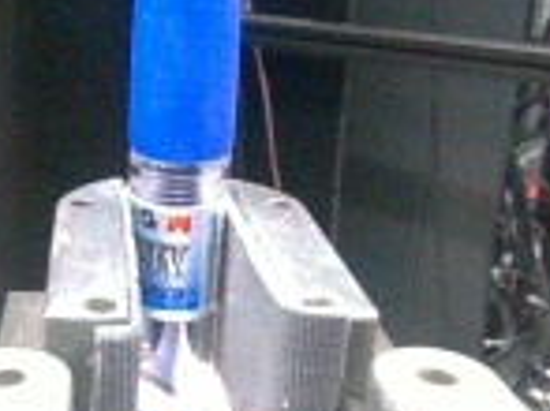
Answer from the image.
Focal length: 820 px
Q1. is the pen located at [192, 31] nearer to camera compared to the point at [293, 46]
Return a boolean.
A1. true

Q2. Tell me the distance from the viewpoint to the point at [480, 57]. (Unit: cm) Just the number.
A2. 101.9

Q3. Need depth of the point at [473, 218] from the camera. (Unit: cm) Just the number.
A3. 143.6

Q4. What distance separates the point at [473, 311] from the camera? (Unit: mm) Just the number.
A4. 1496

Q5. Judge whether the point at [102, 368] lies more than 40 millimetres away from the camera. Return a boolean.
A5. true

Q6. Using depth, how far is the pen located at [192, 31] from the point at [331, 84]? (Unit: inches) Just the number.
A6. 47.3

